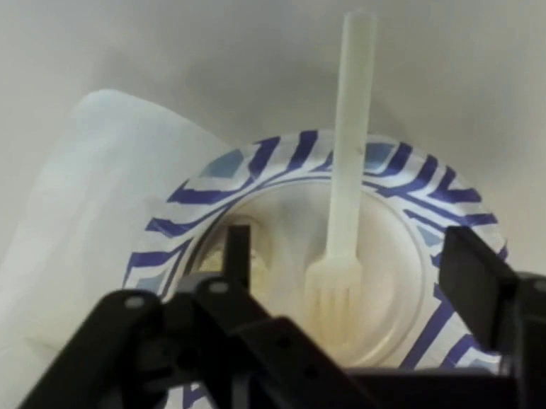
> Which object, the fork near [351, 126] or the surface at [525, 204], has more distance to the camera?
the surface at [525, 204]
